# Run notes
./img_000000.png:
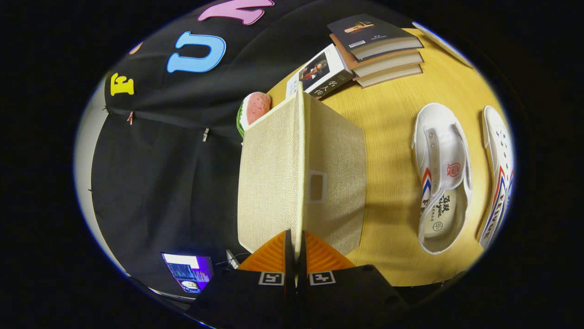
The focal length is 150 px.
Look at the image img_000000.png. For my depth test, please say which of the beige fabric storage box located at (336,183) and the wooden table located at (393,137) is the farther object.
The wooden table
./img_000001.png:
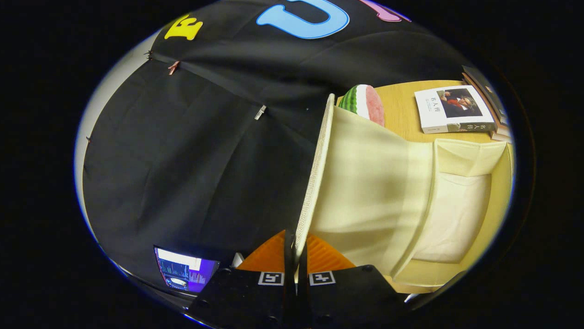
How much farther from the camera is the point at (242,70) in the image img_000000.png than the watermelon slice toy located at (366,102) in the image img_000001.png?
0.21 m
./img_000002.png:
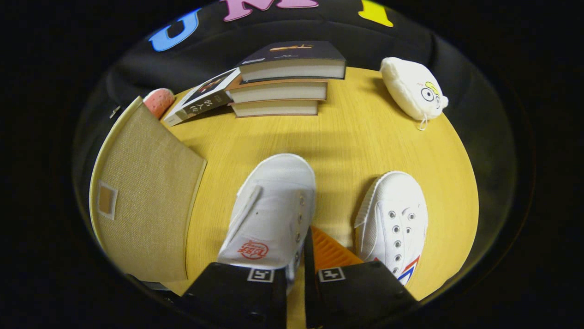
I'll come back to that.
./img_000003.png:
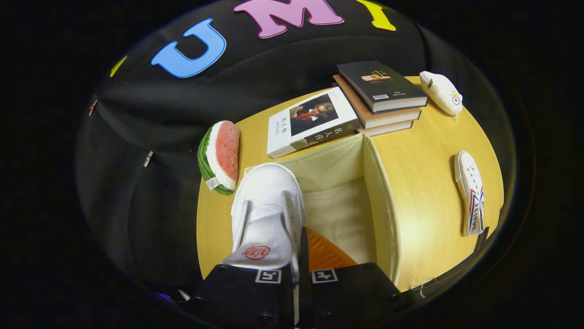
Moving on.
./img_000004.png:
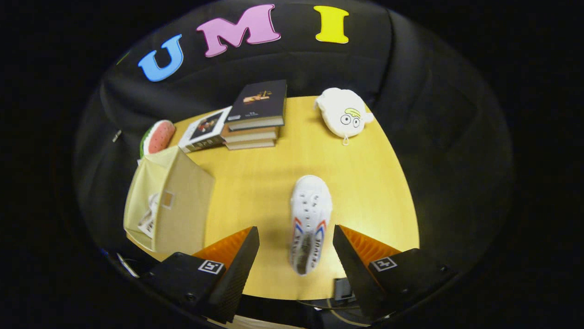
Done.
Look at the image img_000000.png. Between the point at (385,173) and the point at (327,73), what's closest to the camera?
The point at (385,173)
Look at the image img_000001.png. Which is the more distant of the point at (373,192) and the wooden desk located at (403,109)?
The wooden desk located at (403,109)
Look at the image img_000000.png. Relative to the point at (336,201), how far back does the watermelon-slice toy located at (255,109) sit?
0.37 m
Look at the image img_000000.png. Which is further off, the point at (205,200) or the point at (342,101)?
The point at (205,200)
